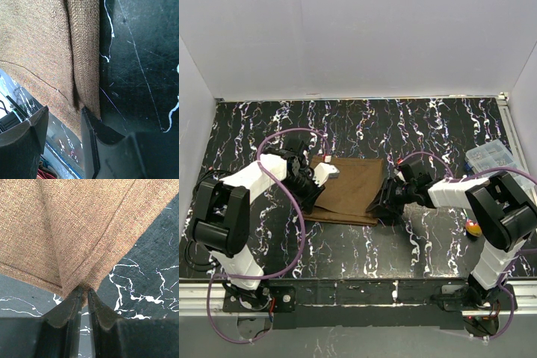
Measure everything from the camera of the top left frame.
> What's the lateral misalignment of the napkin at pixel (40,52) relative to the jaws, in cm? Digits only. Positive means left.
+2.0
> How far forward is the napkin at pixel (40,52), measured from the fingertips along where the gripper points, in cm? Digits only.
3.7
